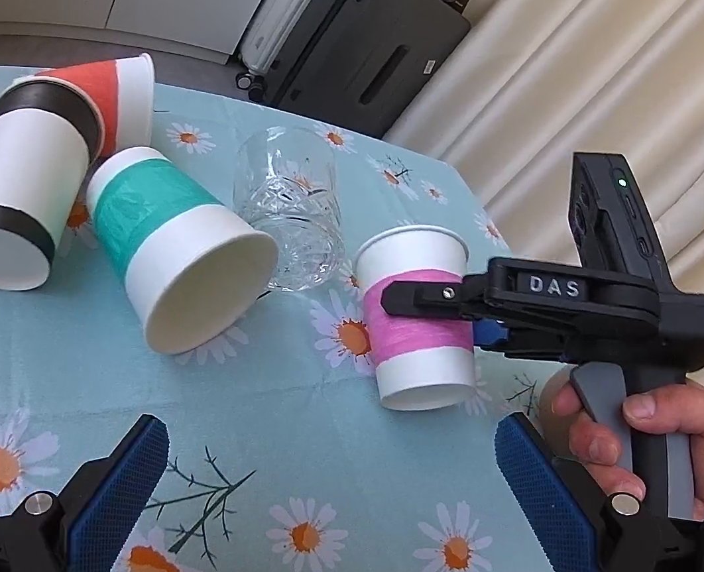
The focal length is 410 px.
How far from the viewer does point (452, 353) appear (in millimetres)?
206

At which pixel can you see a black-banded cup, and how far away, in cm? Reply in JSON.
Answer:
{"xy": [18, 193], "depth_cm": 12.6}

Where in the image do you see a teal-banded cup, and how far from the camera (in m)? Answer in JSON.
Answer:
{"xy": [181, 252], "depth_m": 0.147}

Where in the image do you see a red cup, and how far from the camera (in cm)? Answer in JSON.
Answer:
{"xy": [115, 93], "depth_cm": 19.1}

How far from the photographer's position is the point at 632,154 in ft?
2.48

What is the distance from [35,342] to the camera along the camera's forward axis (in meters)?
0.15

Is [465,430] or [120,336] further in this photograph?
[465,430]

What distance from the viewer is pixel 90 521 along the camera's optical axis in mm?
59

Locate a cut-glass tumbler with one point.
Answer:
(290,209)

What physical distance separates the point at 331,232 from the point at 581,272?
136mm

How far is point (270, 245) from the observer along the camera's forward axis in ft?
0.60

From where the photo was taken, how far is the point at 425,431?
9.95 inches

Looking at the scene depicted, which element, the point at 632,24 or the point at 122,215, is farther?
the point at 632,24

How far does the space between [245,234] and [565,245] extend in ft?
3.08

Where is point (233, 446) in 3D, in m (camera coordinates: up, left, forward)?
(-0.076, 0.056, 0.178)

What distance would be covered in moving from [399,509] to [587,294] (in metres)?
0.15

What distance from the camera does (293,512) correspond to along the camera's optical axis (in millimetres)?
173

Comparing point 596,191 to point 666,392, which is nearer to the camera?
point 666,392

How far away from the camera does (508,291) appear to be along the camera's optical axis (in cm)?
15.7

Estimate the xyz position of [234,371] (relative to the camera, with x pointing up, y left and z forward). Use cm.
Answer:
(-4.4, 6.1, 20.3)

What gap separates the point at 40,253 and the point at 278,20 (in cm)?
134.9
